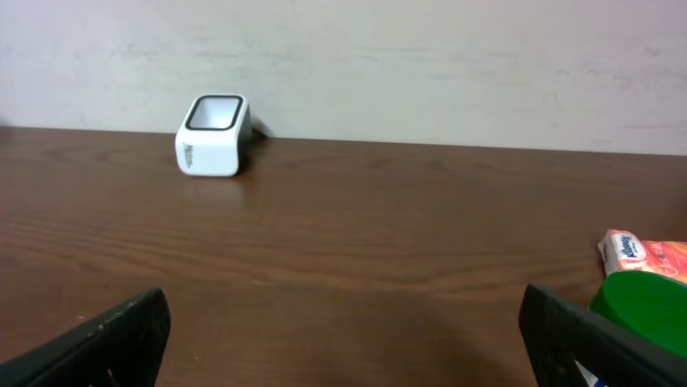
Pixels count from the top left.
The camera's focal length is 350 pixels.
Question: Say whether the orange snack packet @ <633, 254> is less than 50 cm from the pincer tips. (yes/no)
Answer: yes

Question: Along the line the hand is pointing, how far ahead of the fingertips does the green-lidded white bottle @ <644, 303> lie?
Answer: approximately 9.1 cm

Question: Give the horizontal offset in the image from the fingertips to the green-lidded white bottle @ <644, 303>.
Answer: right 18.3 cm

